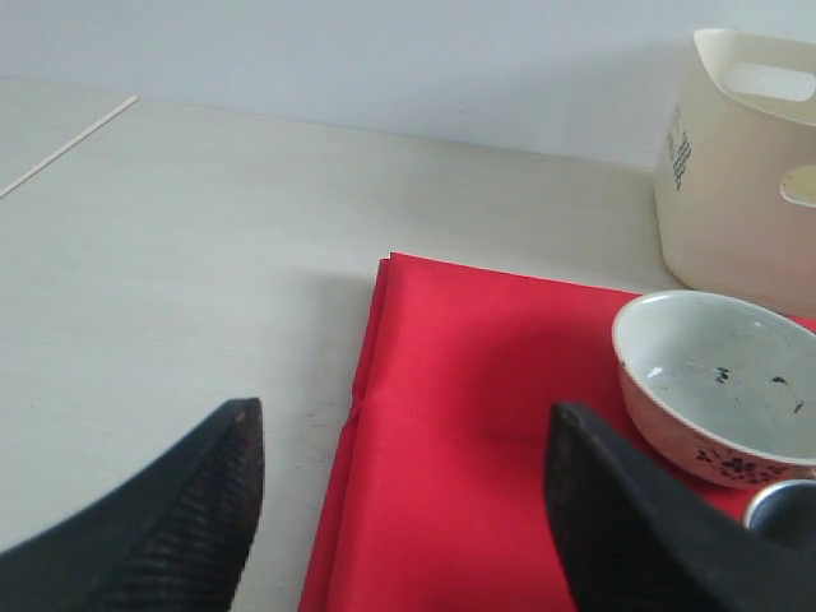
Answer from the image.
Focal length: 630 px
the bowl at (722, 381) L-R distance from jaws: Right 18.7 centimetres.
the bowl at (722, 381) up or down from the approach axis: Down.
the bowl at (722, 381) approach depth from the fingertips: 23.1 centimetres.
